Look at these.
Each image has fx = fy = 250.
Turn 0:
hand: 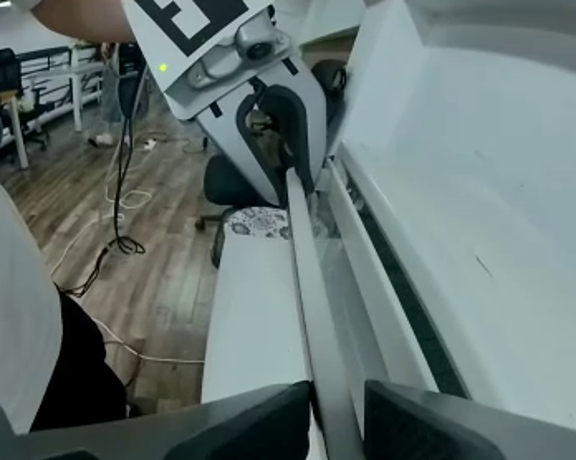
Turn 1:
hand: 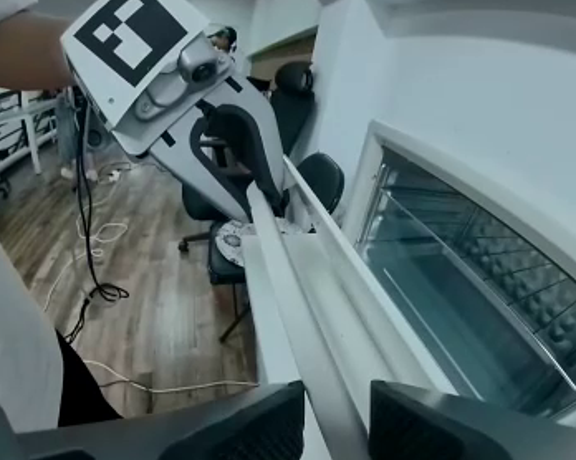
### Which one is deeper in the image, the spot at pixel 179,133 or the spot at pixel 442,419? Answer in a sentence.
Comparing the spot at pixel 442,419 with the spot at pixel 179,133, the object at greater depth is the spot at pixel 179,133.

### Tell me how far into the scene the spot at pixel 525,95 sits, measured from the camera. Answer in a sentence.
Measured from the camera, the spot at pixel 525,95 is 0.394 m away.

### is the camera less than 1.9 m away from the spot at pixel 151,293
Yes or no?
Yes.

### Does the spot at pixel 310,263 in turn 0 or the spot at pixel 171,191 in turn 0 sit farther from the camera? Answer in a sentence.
Looking at the spot at pixel 310,263 in turn 0 and the spot at pixel 171,191 in turn 0, the one further back is the spot at pixel 171,191 in turn 0.

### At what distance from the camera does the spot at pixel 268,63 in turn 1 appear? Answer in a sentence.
Looking through the camera, the spot at pixel 268,63 in turn 1 is about 3.250 m away.

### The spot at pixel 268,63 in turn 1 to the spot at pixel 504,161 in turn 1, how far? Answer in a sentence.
From the spot at pixel 268,63 in turn 1 to the spot at pixel 504,161 in turn 1 it is 3.594 m.

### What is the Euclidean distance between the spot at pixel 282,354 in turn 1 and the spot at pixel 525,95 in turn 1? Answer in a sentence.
The direct distance between the spot at pixel 282,354 in turn 1 and the spot at pixel 525,95 in turn 1 works out to 0.742 m.

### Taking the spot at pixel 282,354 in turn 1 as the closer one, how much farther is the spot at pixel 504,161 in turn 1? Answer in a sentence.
The spot at pixel 504,161 in turn 1 sits deeper in the scene than the spot at pixel 282,354 in turn 1, by 0.172 m.

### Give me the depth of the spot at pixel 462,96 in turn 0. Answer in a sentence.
Relative to the camera, the spot at pixel 462,96 in turn 0 sits at a depth of 0.606 m.

